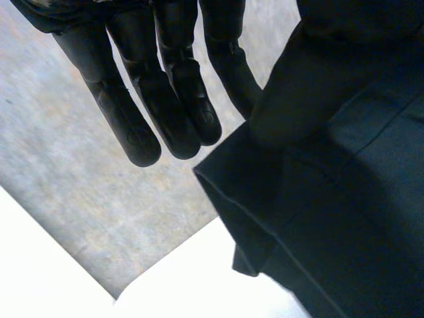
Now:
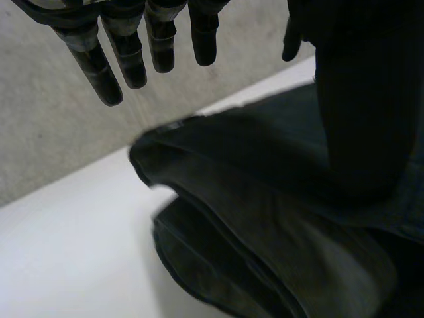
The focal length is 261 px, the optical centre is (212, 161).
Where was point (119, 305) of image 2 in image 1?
out of view
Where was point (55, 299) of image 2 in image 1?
out of view
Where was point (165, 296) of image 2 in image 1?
out of view
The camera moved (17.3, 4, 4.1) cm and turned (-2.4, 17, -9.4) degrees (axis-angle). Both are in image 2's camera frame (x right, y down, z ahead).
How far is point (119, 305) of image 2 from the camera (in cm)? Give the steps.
In image 1: out of view, so can't triangulate
Estimated depth ≈ 29.7 cm
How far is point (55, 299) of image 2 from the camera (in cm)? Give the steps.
In image 1: out of view, so can't triangulate
Estimated depth ≈ 31.8 cm
